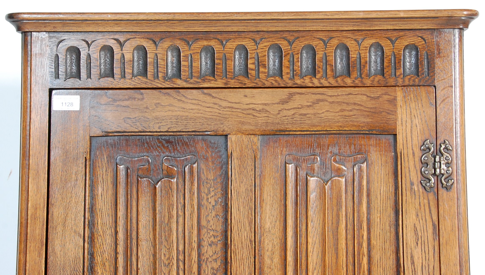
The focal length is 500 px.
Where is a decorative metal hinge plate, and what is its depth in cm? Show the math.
Pixel: (436, 165)
Endpoints: (430, 191), (433, 143)
Apparent span = sqrt((433 - 430)**2 + (191 - 143)**2) = 48 px
Physical span ~ 8.8 cm
Depth = focal length * physical span / apparent span = 500 * 8.8 / 48 = 91.7 cm
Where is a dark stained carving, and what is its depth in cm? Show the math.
Pixel: (376, 59)
Endpoints: (376, 42), (376, 74)
Apparent span = 74 - 42 = 32 px
Physical span ~ 6.1 cm
Depth = focal length * physical span / apparent span = 500 * 6.1 / 32 = 95.3 cm
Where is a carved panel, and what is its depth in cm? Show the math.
Pixel: (247, 59)
Endpoints: (52, 59), (433, 59)
Apparent span = 433 - 52 = 381 px
Physical span ~ 71.2 cm
Depth = focal length * physical span / apparent span = 500 * 71.2 / 381 = 93.4 cm
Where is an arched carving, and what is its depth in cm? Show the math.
Pixel: (275, 61)
Endpoints: (274, 43), (275, 76)
Apparent span = sqrt((275 - 274)**2 + (76 - 43)**2) = 33 px
Physical span ~ 6.2 cm
Depth = focal length * physical span / apparent span = 500 * 6.2 / 33 = 93.9 cm
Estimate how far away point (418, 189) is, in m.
0.931
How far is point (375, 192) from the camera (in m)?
0.939
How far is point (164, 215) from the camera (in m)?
0.942
